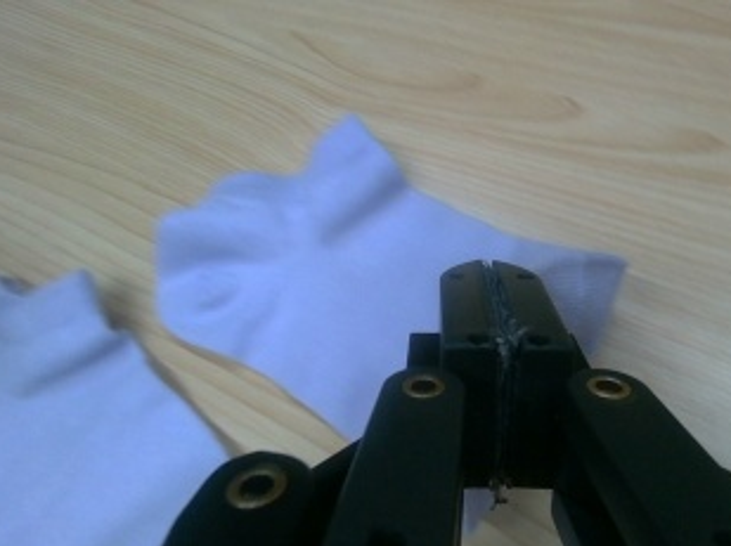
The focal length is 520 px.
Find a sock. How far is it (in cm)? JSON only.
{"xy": [303, 258], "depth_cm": 17.6}
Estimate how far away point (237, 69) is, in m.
0.234
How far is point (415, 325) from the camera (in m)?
0.157
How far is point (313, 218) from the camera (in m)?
0.178
